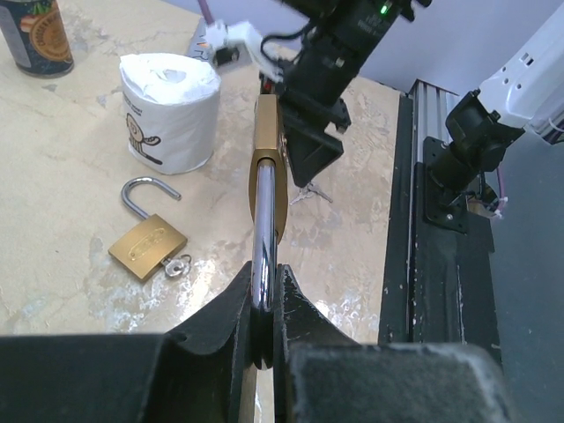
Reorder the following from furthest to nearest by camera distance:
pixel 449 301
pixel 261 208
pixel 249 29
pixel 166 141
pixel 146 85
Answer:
pixel 449 301 → pixel 166 141 → pixel 146 85 → pixel 249 29 → pixel 261 208

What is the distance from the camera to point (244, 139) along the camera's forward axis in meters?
0.518

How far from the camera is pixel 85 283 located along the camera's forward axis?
0.345 metres

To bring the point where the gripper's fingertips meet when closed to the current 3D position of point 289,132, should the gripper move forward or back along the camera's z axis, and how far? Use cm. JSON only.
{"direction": "forward", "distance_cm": 20.3}

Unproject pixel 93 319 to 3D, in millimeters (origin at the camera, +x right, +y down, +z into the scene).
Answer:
(-187, 101, 328)

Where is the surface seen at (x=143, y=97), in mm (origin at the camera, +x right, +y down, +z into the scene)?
(-152, -123, 359)

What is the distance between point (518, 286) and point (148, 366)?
556mm

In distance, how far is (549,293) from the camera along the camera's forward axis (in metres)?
0.477

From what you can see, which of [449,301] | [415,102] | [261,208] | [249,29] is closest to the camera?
[261,208]

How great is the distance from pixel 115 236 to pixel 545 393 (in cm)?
51.9

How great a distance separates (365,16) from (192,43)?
0.374 meters

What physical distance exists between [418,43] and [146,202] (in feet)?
1.991

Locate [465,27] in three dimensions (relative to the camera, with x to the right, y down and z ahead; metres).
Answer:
(0.337, -0.353, 0.643)

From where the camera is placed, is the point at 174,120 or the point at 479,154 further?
the point at 479,154

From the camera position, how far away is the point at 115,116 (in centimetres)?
48.2

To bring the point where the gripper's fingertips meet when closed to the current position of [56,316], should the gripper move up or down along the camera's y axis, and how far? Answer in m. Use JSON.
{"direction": "down", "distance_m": 0.073}

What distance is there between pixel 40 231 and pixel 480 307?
526 mm

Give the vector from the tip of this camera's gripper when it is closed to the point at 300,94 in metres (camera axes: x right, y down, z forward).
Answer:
(0.021, -0.138, 0.177)

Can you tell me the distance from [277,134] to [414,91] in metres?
0.707

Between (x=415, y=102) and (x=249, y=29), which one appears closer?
(x=249, y=29)

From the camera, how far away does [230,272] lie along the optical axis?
39.0cm

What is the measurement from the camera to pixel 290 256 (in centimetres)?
42.1

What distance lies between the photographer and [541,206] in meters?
0.586

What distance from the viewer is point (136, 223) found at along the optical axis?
1.302ft

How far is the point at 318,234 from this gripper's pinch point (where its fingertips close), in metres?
0.306

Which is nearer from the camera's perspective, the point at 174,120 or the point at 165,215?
the point at 174,120

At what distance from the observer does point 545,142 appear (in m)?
0.717
